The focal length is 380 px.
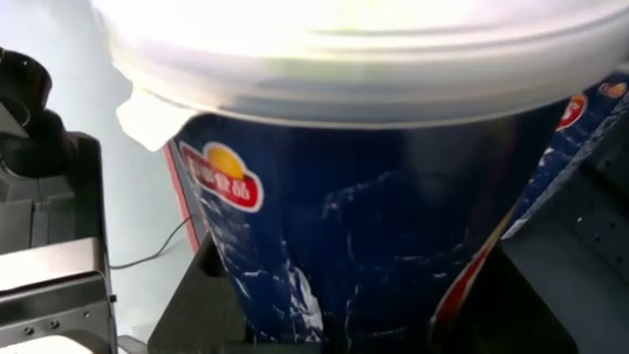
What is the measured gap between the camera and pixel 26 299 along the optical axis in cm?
42.6

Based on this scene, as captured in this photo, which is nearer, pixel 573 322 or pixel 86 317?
pixel 573 322

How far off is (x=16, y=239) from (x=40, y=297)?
89 mm

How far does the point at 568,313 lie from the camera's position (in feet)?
1.08

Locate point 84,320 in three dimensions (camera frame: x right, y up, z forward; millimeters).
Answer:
(-267, -167, 441)

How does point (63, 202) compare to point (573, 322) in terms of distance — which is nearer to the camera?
point (573, 322)

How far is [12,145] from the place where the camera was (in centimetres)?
48.5

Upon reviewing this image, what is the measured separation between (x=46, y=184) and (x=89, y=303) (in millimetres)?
185

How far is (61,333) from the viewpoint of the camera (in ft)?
1.41

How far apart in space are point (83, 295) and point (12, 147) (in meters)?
0.22

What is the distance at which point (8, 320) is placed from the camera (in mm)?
424

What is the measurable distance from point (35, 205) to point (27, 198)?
17mm

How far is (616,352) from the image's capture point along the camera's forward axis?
30.9 centimetres

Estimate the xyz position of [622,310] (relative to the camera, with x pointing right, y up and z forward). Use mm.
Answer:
(262, -113, 332)

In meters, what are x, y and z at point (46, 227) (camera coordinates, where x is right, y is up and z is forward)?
(-0.344, -0.065, 0.484)

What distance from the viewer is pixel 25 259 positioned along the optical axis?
1.470ft

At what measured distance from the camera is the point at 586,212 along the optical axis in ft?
1.18

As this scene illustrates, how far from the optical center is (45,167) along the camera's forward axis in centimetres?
51.4

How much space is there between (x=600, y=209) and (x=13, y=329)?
0.61 m

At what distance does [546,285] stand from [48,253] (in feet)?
1.77
